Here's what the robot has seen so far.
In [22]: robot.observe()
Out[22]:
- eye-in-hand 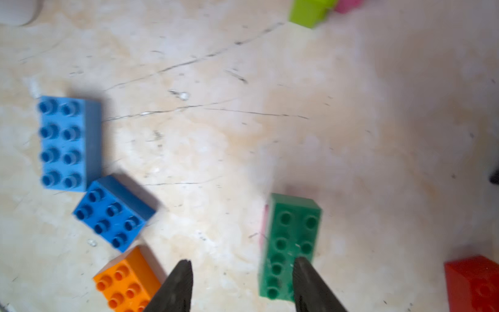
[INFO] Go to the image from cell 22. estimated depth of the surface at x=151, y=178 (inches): 6.6
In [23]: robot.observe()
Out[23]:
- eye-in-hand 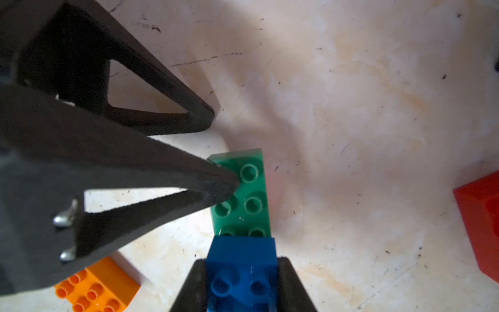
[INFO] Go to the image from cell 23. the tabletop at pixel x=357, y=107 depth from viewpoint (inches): 5.5
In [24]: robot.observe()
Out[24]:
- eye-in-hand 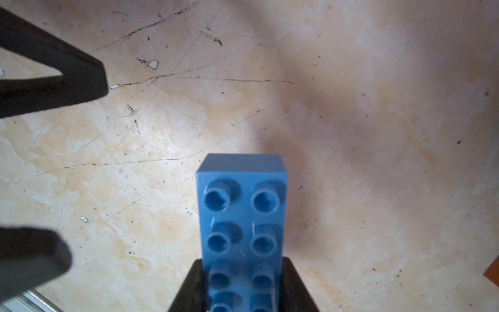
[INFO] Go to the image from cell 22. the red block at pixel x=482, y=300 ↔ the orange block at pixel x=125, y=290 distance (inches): 10.8
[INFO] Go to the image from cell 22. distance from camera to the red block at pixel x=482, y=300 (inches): 6.5
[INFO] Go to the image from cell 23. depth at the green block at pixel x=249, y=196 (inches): 4.2
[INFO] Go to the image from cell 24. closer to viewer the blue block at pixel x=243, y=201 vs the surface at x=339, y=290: blue block at pixel x=243, y=201
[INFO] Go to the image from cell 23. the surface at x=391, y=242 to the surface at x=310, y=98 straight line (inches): 4.5
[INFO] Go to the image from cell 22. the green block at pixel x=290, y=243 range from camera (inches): 5.3
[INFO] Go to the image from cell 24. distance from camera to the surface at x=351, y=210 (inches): 6.8
